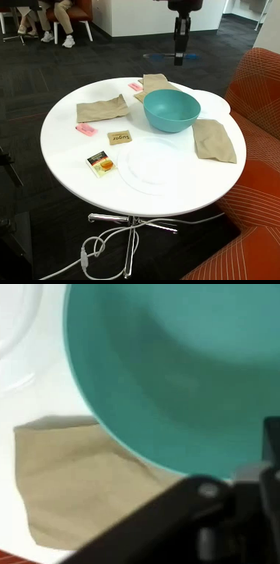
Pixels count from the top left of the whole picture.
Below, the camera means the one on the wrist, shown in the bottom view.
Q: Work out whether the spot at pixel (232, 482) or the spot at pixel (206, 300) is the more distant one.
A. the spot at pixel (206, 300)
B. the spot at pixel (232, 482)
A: A. the spot at pixel (206, 300)
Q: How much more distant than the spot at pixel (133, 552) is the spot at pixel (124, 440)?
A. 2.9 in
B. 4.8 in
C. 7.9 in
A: C. 7.9 in
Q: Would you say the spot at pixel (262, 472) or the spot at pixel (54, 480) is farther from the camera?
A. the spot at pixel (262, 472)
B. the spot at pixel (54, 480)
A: B. the spot at pixel (54, 480)
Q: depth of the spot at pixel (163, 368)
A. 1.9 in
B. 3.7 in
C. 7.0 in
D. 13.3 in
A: D. 13.3 in
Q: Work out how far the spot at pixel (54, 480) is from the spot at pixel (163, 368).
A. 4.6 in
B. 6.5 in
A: A. 4.6 in
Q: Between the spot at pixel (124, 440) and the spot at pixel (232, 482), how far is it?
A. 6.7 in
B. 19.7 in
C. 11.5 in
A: A. 6.7 in
